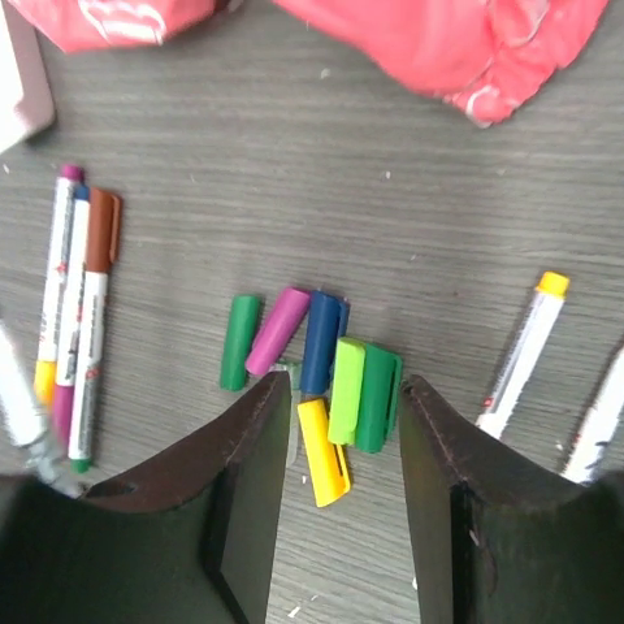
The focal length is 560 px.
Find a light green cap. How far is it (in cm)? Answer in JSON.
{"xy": [347, 391], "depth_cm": 21.8}
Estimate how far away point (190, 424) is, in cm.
26.0
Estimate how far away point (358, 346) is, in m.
0.218
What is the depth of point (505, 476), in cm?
7.8
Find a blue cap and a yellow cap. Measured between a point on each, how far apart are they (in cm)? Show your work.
Blue cap: at (324, 341), depth ~ 22.5 cm
Yellow cap: at (324, 453), depth ~ 22.4 cm
Difference in the image plane ~ 4.4 cm
Depth difference = 22.5 - 22.4 = 0.1 cm
Straight-line distance = sqrt(difference in the image plane**2 + depth difference**2) = sqrt(4.4**2 + 0.1**2) = 4.4 cm
